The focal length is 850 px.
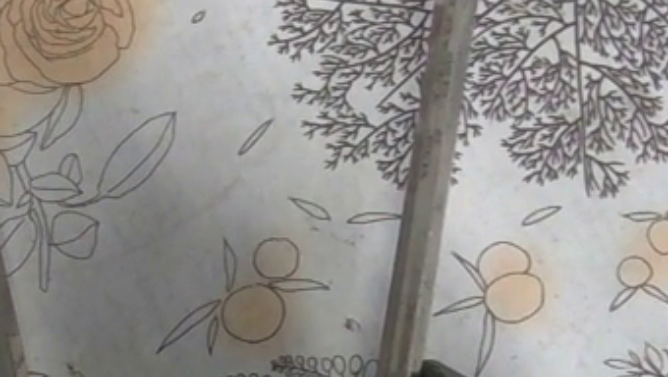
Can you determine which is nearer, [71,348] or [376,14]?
[71,348]

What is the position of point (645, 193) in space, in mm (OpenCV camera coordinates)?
(56, 2, 169)

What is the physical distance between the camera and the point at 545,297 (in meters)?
0.161

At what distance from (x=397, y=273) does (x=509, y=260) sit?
0.068 feet

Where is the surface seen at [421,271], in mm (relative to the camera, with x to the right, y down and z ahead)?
(15, 16, 159)

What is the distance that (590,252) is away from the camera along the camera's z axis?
165mm

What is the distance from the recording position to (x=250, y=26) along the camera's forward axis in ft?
0.543

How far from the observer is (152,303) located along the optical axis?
0.495 ft

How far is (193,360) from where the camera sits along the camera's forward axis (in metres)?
0.150

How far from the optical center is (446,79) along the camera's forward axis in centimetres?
16.9

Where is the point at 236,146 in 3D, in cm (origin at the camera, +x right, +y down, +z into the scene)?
(-1.8, -0.8, 16.0)

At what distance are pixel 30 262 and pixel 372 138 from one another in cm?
6.7

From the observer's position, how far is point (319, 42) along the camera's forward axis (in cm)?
16.7

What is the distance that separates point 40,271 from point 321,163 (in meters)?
0.056

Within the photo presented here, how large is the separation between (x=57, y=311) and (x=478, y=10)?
0.320ft

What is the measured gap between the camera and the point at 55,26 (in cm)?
16.0

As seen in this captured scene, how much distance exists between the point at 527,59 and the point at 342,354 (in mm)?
66

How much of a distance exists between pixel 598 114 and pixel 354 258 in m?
0.053

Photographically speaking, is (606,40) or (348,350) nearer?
(348,350)

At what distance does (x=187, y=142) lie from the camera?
159 millimetres
